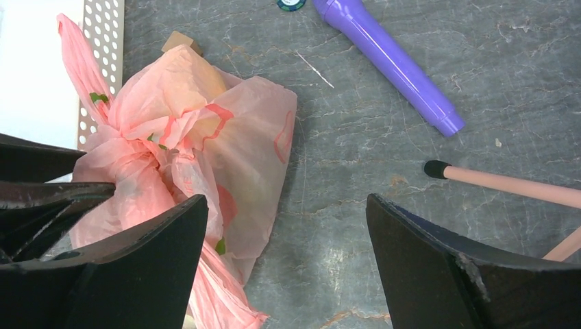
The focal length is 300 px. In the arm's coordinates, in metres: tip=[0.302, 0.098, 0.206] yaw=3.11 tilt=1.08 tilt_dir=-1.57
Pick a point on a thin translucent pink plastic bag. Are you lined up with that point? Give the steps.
Thin translucent pink plastic bag: at (192, 137)
Spot straight below the gripper: (300, 213)
Offset right in the picture ≈ -0.076 m
Offset up in the picture ≈ 0.053 m
Picture right, in the arm's axes = (cos(yaw), sin(yaw)) = (cos(3.11), sin(3.11)) = (-1.000, 0.032)
Picture up, in the arm's axes = (-sin(yaw), cos(yaw)) = (-0.032, -1.000)
Move = offset right × picture right + offset up × picture up = -0.076 × (-1.000, 0.032) + 0.053 × (-0.032, -1.000) = (0.074, -0.055) m
Target = tip + move = (0.302, 0.098) + (0.074, -0.055) = (0.376, 0.043) m
Length of the move = √(0.074² + (-0.055)²) = 0.092 m
Lined up (within 0.02 m)? 0.092 ≥ 0.02, so no
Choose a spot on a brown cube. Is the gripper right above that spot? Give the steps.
Brown cube: at (178, 37)
Spot straight below the gripper: (300, 213)
Offset right in the picture ≈ -0.144 m
Offset up in the picture ≈ 0.209 m
Picture right, in the arm's axes = (cos(yaw), sin(yaw)) = (cos(3.11), sin(3.11)) = (-1.000, 0.032)
Picture up, in the arm's axes = (-sin(yaw), cos(yaw)) = (-0.032, -1.000)
Move = offset right × picture right + offset up × picture up = -0.144 × (-1.000, 0.032) + 0.209 × (-0.032, -1.000) = (0.137, -0.214) m
Target = tip + move = (0.302, 0.098) + (0.137, -0.214) = (0.439, -0.116) m
Length of the move = √(0.137² + (-0.214)²) = 0.254 m
Lined up (within 0.02 m)? 0.254 ≥ 0.02, so no
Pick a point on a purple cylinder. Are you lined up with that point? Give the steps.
Purple cylinder: at (345, 14)
Spot straight below the gripper: (300, 213)
Offset right in the picture ≈ 0.055 m
Offset up in the picture ≈ 0.222 m
Picture right, in the arm's axes = (cos(yaw), sin(yaw)) = (cos(3.11), sin(3.11)) = (-1.000, 0.032)
Picture up, in the arm's axes = (-sin(yaw), cos(yaw)) = (-0.032, -1.000)
Move = offset right × picture right + offset up × picture up = 0.055 × (-1.000, 0.032) + 0.222 × (-0.032, -1.000) = (-0.062, -0.220) m
Target = tip + move = (0.302, 0.098) + (-0.062, -0.220) = (0.240, -0.122) m
Length of the move = √((-0.062)² + (-0.220)²) = 0.229 m
Lined up (within 0.02 m)? 0.229 ≥ 0.02, so no
